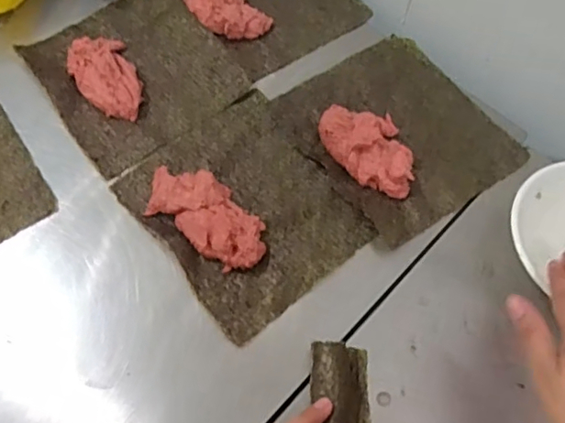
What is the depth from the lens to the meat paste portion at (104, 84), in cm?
60.3
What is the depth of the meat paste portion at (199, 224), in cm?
52.6
